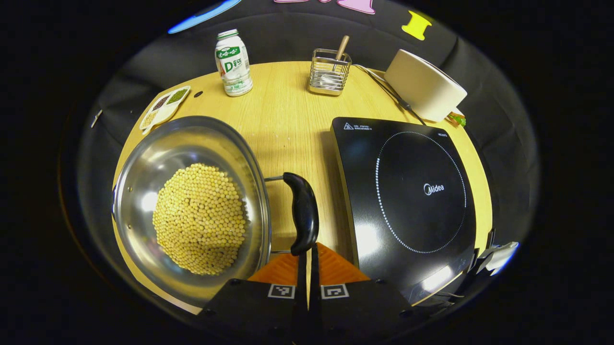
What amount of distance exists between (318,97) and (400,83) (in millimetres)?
245

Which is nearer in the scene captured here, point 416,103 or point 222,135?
point 222,135

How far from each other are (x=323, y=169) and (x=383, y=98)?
11.20 inches

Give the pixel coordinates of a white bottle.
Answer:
(233, 62)

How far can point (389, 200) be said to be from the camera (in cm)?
15.1

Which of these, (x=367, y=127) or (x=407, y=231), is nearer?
(x=407, y=231)

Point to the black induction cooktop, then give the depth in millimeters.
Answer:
(413, 191), 154 millimeters

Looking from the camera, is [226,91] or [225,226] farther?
[226,91]

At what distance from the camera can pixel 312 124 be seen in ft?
0.835

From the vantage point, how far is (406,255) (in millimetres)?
125

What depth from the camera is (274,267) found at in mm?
91

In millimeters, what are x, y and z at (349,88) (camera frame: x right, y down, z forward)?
(108, -243, 312)

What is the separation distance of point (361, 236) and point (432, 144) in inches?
8.07

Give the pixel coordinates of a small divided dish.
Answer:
(164, 108)

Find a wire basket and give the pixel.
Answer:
(329, 72)

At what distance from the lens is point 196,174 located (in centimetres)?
20.4

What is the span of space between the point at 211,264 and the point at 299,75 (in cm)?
49.2

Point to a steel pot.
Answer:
(143, 181)

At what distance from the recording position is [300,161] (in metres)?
0.223

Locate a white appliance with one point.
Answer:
(425, 86)

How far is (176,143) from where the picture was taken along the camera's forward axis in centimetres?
17.4

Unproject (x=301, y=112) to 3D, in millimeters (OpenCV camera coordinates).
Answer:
(-10, -134, 266)

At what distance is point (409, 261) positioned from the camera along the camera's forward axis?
12.2 cm
